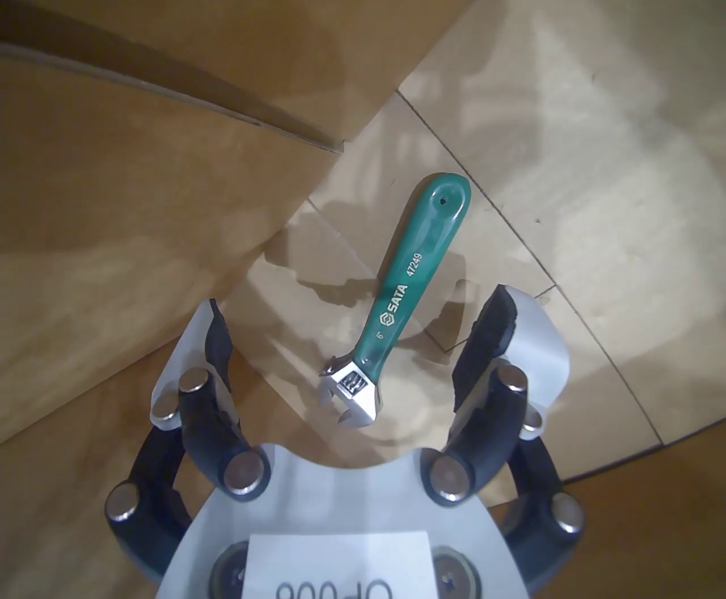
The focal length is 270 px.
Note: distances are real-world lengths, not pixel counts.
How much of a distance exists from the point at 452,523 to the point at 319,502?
0.04 meters

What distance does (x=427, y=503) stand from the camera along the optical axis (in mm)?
69

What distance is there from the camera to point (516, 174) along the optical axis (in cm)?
27.2

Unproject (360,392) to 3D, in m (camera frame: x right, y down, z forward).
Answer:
(0.010, 0.147, 0.381)

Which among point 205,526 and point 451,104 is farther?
point 451,104

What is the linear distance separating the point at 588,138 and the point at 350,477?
34.5cm

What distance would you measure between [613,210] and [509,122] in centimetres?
13.7

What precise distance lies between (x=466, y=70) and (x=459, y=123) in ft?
0.17

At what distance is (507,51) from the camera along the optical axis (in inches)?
9.60

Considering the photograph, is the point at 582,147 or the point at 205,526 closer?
the point at 205,526

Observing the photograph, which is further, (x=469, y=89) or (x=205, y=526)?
(x=469, y=89)

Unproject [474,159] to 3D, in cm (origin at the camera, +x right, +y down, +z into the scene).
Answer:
(13.0, -13.9, 28.3)

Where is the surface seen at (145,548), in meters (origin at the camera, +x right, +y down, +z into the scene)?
(-0.060, 0.075, 0.070)

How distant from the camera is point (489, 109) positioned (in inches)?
10.35

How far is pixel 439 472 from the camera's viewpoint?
0.07m

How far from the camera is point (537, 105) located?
248mm

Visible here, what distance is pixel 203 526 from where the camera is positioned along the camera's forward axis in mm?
66

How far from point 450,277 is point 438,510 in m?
0.31

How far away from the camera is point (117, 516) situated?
0.07 m

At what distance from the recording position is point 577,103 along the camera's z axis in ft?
0.77

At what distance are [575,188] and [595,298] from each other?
12.4 centimetres
